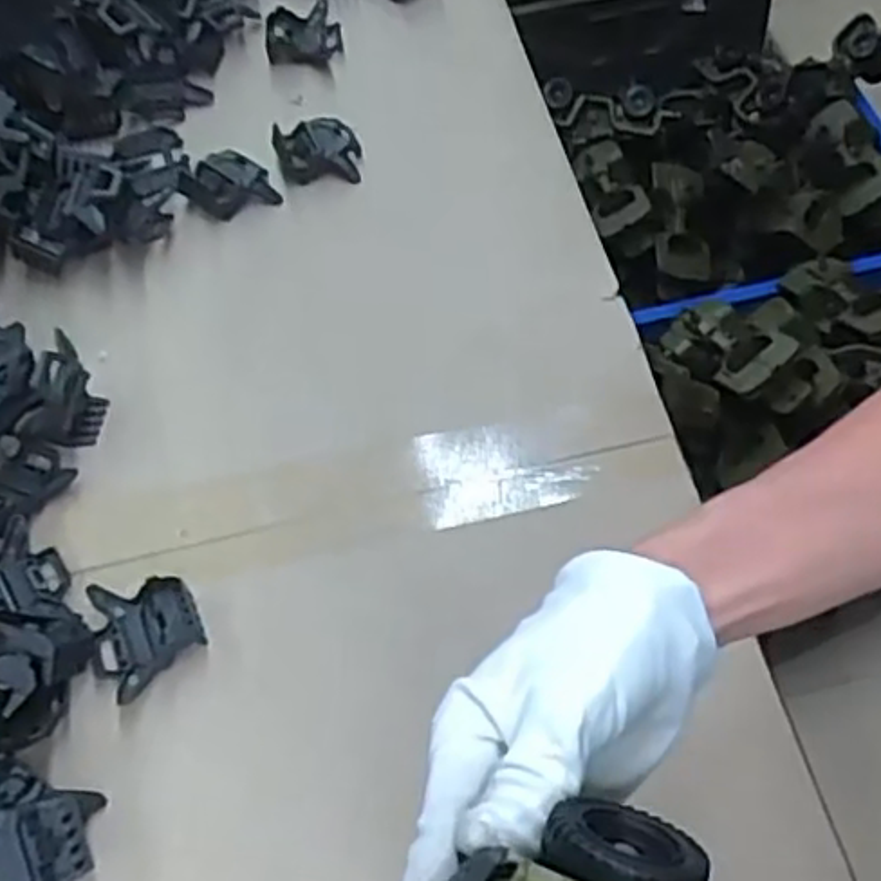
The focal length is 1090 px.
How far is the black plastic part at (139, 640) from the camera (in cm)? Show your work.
Endpoints: (177, 577), (119, 704)
True span ≈ 7.1 cm
Apparent span = √((177 - 119)² + (704 - 577)²) = 140 px
Distance from the camera = focal length · true span / apparent span = 1090 · 7.1 / 140 = 55.3 cm
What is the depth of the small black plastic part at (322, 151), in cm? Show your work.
Endpoints: (274, 151), (362, 151)
True span ≈ 6.1 cm
Apparent span = 362 - 274 = 88 px
Distance from the camera = focal length · true span / apparent span = 1090 · 6.1 / 88 = 75.6 cm
